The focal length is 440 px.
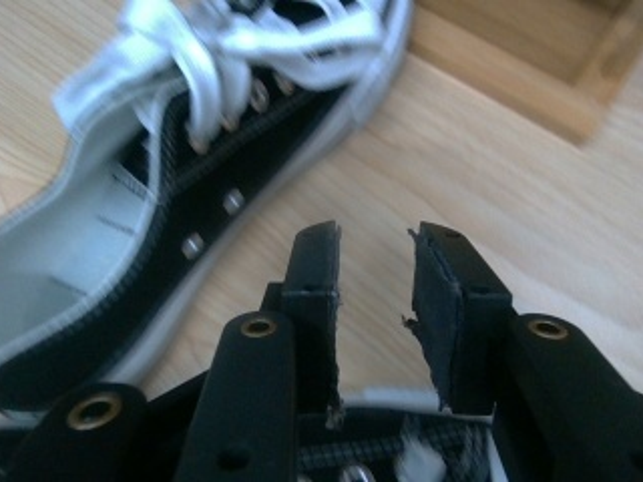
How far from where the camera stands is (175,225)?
0.461 ft

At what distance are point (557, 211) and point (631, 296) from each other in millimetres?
48

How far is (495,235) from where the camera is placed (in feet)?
0.643

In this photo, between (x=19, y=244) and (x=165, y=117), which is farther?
(x=19, y=244)

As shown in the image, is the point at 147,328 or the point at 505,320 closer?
the point at 505,320

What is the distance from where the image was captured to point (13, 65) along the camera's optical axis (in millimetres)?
236

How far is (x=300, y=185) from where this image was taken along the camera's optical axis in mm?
207

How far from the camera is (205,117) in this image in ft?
0.421

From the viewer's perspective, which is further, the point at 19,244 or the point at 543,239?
the point at 543,239

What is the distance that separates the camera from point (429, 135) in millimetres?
214

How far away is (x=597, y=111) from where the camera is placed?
208 millimetres

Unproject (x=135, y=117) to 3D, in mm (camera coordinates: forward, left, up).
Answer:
(150, 63, 42)

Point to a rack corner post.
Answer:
[587,105]

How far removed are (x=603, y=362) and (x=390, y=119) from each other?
17.4cm

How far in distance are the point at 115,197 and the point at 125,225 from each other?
13 mm

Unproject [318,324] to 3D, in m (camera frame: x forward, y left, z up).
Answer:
(0.078, 0.000, -0.015)

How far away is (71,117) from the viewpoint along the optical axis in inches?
5.60

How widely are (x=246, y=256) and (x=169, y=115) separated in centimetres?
8.6
